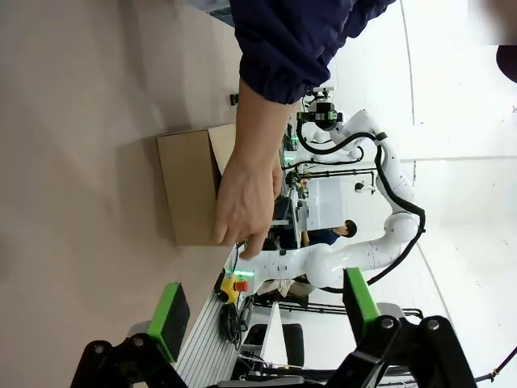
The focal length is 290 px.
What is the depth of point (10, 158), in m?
0.179
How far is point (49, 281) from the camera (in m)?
0.214
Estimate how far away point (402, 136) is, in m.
3.772
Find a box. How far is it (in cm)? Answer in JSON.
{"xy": [189, 190], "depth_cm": 43.1}
